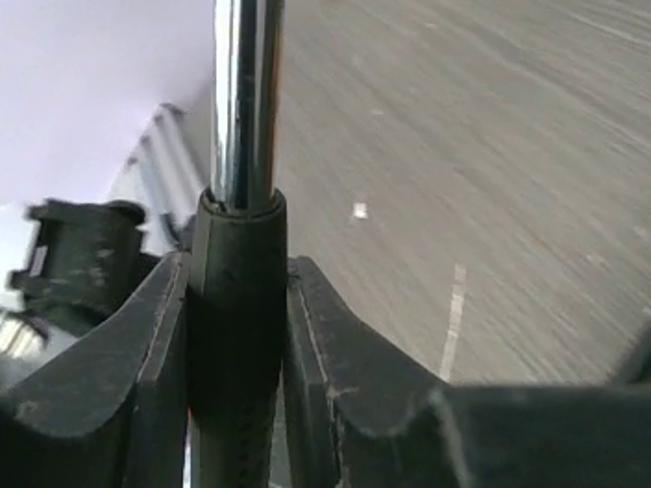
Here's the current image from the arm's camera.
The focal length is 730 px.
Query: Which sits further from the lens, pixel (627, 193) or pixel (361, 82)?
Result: Pixel (361, 82) lies farther out.
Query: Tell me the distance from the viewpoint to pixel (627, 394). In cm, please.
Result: Maybe 3.6 cm.
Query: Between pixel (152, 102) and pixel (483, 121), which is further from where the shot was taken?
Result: It's pixel (152, 102).
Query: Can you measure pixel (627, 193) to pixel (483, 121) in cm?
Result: Approximately 10.1 cm.
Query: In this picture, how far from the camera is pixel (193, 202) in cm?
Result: Close to 64.7 cm.
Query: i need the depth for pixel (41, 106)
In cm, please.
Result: Approximately 72.9 cm.
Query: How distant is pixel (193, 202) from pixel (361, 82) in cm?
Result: Just about 21.4 cm.
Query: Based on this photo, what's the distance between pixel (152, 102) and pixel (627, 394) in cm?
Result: 77.9 cm or so.
